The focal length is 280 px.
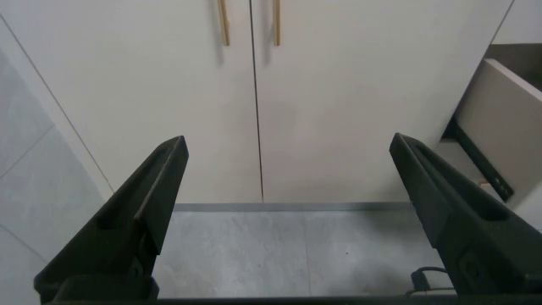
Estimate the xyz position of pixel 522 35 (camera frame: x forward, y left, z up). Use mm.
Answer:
(455, -426, 199)

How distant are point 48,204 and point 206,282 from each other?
1.307 feet

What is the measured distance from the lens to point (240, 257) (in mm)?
766

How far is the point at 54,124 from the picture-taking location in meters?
0.587

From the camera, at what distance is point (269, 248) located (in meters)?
0.782

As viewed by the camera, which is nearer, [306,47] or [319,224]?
[306,47]

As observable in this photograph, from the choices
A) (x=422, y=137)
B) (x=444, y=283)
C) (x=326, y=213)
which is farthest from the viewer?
(x=326, y=213)

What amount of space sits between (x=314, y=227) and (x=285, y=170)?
24.8 centimetres

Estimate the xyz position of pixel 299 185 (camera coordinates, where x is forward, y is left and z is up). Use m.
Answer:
(0.717, -0.085, -0.076)

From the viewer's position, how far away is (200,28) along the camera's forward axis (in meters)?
0.453

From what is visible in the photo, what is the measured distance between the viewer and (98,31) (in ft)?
1.503

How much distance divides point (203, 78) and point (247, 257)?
0.495 m

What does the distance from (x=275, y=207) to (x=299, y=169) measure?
0.759ft

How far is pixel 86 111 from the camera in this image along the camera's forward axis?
565mm

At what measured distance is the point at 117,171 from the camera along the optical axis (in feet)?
2.242

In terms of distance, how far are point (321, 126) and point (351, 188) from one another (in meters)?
0.226

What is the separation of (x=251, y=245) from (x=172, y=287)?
0.747 feet

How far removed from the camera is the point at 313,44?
1.542 feet

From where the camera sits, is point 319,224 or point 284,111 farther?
point 319,224

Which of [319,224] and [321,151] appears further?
[319,224]

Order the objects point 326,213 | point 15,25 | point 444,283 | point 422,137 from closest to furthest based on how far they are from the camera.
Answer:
point 15,25 → point 422,137 → point 444,283 → point 326,213

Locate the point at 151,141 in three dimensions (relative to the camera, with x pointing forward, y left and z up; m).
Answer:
(0.617, 0.254, 0.032)

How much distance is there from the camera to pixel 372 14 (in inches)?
17.18
